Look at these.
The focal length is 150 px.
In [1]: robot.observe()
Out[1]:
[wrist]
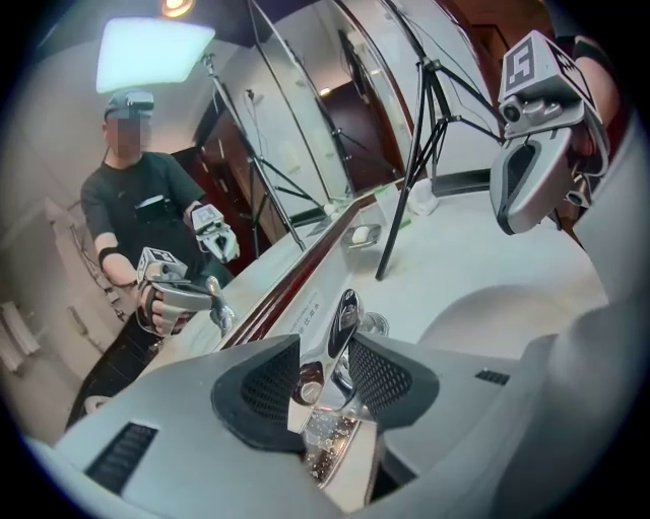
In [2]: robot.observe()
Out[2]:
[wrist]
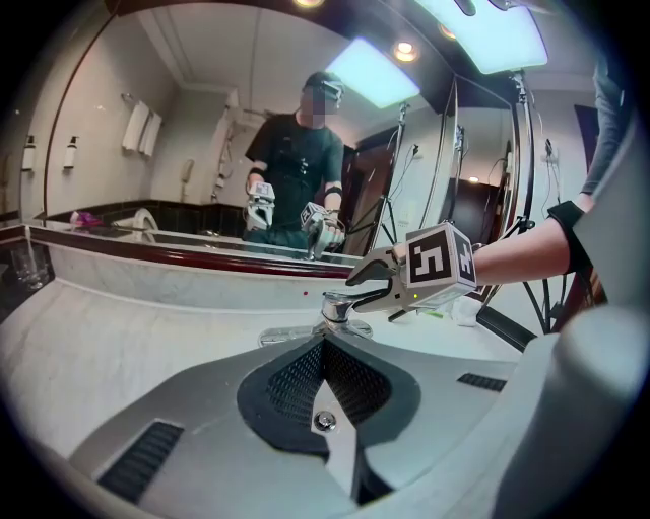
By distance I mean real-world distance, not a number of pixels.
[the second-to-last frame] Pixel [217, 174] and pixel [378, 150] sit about 156 cm from each other.
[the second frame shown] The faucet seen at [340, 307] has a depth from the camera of 27 cm.
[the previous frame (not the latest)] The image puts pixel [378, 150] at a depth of 60 cm.
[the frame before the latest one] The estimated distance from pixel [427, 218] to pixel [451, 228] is 12 cm.
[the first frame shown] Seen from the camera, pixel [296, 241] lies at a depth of 44 cm.
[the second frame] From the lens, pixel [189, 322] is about 23 cm away.
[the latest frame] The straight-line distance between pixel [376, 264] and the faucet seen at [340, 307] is 10 cm.
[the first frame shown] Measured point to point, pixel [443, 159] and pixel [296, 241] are 66 cm apart.
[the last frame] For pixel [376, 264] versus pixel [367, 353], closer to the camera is pixel [367, 353].
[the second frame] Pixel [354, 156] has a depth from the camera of 173 cm.
